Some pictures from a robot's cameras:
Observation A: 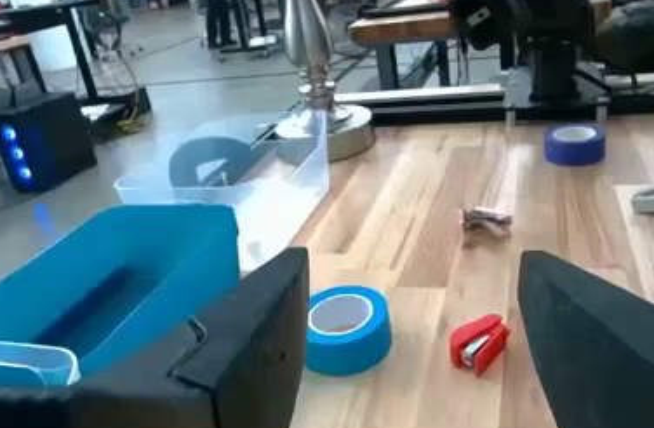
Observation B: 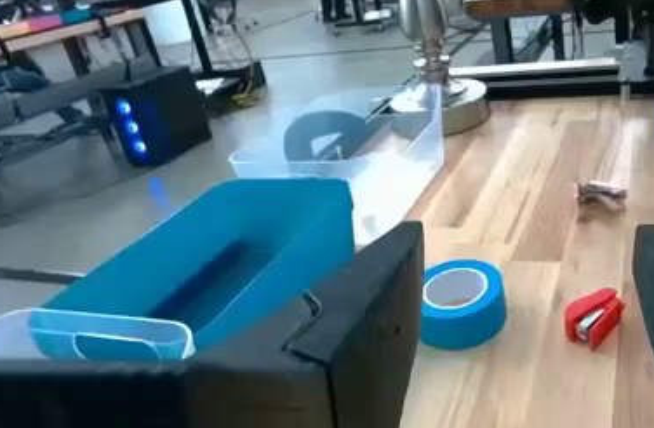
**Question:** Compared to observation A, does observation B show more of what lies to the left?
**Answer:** yes

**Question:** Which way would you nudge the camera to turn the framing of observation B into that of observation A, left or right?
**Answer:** right

